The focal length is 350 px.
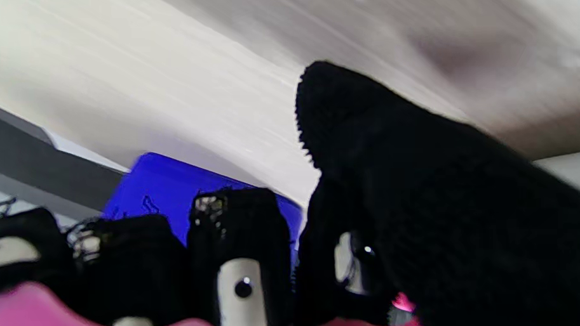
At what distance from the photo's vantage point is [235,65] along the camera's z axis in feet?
0.428

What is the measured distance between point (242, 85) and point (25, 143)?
442 mm

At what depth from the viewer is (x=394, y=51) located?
4.00 inches

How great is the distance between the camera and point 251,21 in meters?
0.106

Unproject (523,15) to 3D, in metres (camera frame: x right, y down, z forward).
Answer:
(0.050, -0.032, 0.082)

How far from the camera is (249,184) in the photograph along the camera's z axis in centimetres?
26.6

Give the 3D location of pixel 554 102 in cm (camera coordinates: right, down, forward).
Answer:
(7.0, -1.6, 10.3)

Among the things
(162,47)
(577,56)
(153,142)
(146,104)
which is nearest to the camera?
(577,56)

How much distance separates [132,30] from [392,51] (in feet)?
0.316

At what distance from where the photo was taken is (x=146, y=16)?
11.8 centimetres

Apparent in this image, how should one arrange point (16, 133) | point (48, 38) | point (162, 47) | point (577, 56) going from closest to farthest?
point (577, 56) → point (162, 47) → point (48, 38) → point (16, 133)

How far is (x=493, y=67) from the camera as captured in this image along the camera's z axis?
3.84 inches

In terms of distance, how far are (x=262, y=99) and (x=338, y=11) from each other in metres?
0.060

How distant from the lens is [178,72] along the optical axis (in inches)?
5.77

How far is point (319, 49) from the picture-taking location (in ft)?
0.360

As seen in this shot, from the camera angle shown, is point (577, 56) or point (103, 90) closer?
point (577, 56)

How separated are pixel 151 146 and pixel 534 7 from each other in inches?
9.53

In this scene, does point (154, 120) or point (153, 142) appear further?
point (153, 142)

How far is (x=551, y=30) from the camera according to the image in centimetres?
8.4

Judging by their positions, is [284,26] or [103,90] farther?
[103,90]

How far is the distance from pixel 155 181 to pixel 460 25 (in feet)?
0.759

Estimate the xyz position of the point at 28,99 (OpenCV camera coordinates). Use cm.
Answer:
(-21.6, -5.3, 25.9)

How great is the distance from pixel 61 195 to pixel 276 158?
1.268 feet
